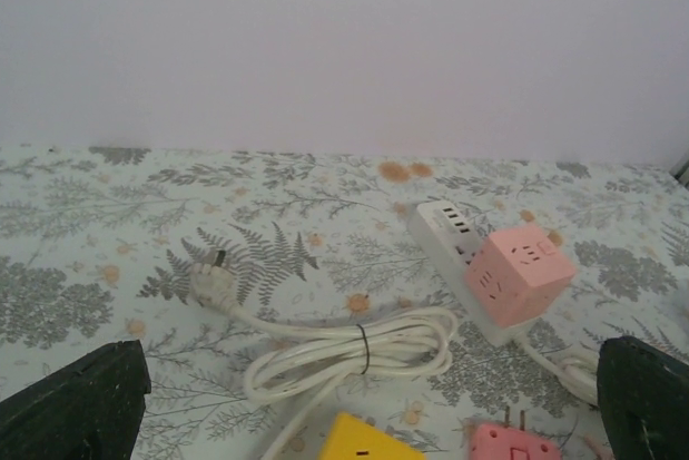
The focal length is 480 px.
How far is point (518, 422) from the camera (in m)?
0.382
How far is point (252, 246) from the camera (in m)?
0.453
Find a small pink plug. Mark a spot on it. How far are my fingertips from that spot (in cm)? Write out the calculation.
Where the fingertips would meet: at (368, 365), depth ≈ 9.5 cm
Small pink plug: at (519, 273), depth ≈ 38.1 cm
Ahead = object depth − fingertip depth = 38.1 − 9.5 = 28.6 cm
Right of the fingertips ≈ 12.5 cm
Down from the fingertips ≈ 3.1 cm
Straight-line distance = √(ahead² + right² + down²) = √(28.6² + 12.5² + 3.1²) = 31.4 cm
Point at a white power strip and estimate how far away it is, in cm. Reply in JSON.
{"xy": [446, 237], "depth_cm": 48.2}
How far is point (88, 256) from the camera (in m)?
0.400
